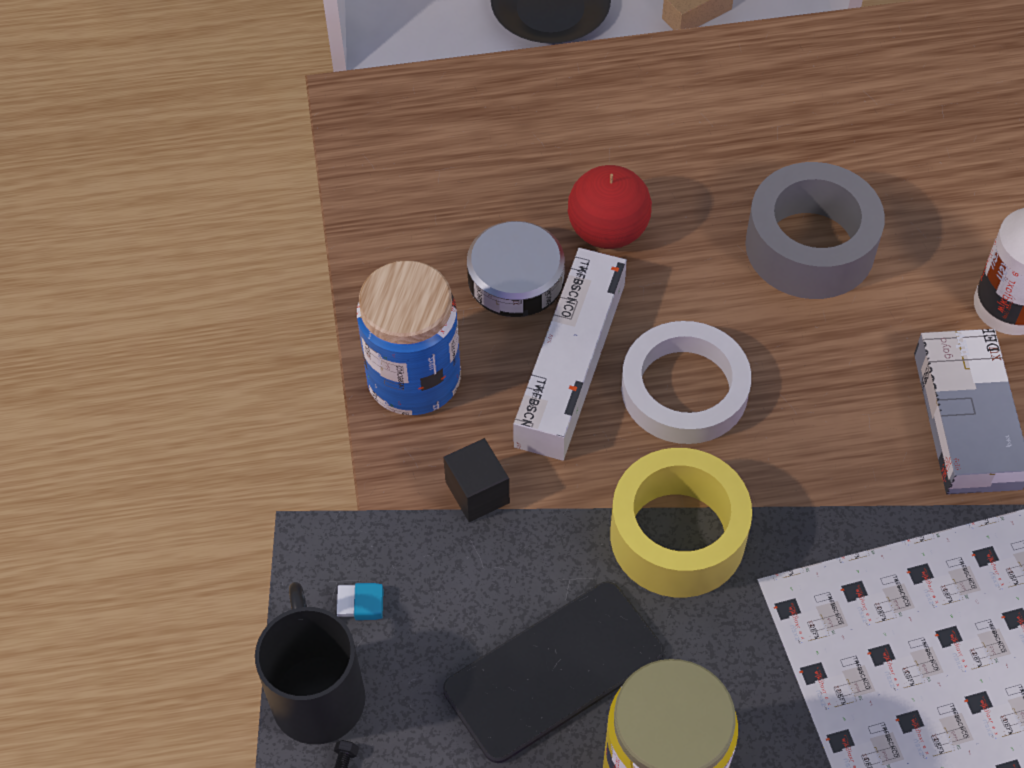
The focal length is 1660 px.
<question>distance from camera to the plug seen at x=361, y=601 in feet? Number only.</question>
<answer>4.2</answer>
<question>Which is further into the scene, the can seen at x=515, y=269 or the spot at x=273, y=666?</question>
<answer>can seen at x=515, y=269</answer>
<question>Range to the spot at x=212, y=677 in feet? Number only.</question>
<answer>7.2</answer>
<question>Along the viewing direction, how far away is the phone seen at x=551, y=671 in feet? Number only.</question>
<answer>4.1</answer>
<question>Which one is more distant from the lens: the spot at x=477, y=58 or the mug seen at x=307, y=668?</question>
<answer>spot at x=477, y=58</answer>
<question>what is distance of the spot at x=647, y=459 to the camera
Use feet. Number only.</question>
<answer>4.3</answer>
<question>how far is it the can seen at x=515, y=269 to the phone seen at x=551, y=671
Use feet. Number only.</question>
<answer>1.2</answer>
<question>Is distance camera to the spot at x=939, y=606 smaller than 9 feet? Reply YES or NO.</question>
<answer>YES</answer>
